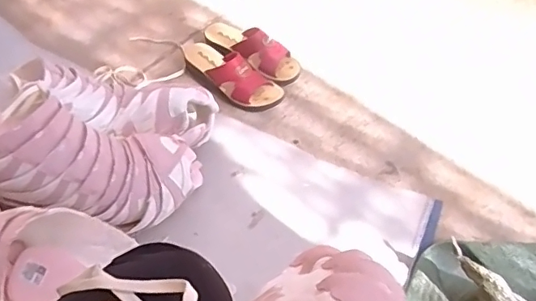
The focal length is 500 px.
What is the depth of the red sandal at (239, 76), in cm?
103.2
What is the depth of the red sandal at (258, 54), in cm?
107.5
